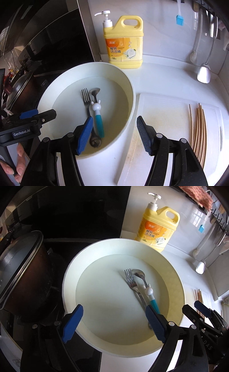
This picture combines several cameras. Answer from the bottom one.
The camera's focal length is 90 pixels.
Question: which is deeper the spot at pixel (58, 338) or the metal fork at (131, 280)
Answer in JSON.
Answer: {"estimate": "metal fork at (131, 280)"}

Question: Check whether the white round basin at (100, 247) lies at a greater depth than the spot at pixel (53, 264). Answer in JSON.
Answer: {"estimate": true}

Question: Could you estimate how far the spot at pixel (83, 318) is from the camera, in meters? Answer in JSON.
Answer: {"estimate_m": 0.169}

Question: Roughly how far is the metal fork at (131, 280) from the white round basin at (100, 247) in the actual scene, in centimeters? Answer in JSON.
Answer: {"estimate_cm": 12.4}

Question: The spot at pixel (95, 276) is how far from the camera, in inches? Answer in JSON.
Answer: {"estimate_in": 8.8}

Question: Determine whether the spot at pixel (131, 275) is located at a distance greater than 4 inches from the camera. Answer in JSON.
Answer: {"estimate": true}

